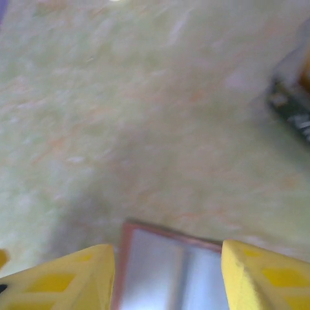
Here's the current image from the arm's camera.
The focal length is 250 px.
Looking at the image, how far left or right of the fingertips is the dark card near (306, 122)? 10.3 centimeters right
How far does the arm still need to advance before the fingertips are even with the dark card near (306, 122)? 10.6 centimeters
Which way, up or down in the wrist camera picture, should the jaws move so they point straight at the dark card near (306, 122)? up
